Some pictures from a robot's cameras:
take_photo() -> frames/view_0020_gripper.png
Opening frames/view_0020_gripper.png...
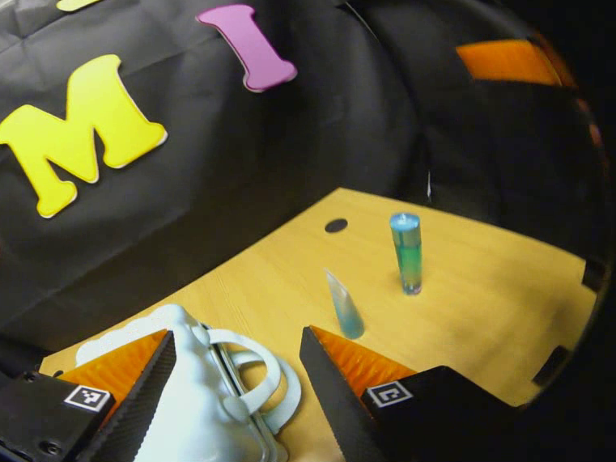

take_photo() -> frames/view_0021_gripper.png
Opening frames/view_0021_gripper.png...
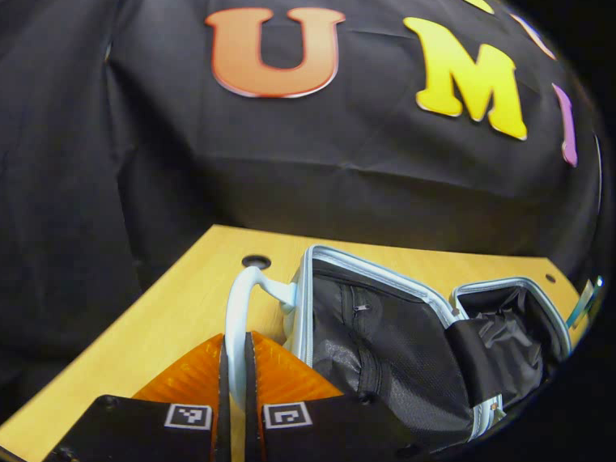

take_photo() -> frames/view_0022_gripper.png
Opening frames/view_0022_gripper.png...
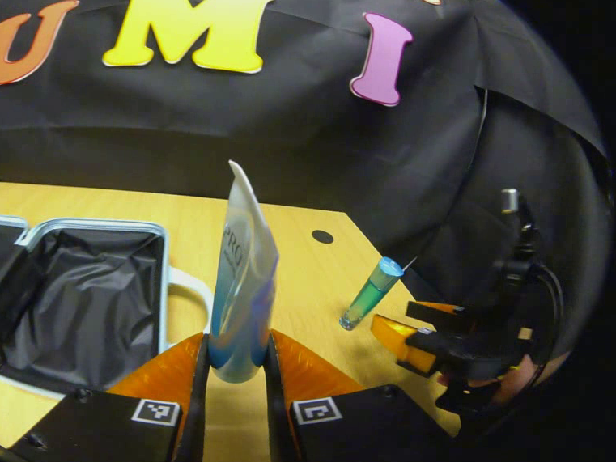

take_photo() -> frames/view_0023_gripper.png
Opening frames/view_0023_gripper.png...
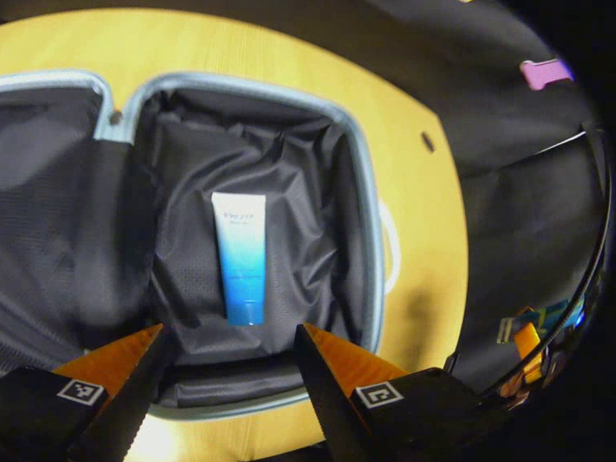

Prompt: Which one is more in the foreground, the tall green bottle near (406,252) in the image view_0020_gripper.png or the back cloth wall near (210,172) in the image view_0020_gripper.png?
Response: The tall green bottle sits closer.

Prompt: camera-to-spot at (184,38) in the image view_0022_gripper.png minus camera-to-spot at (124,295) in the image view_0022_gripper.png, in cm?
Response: Looks like 6.2 cm.

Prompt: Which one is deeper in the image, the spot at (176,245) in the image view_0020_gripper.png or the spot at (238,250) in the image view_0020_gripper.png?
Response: The spot at (238,250) in the image view_0020_gripper.png, by depth.

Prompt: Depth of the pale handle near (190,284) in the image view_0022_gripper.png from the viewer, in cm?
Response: About 31.0 cm from the camera.

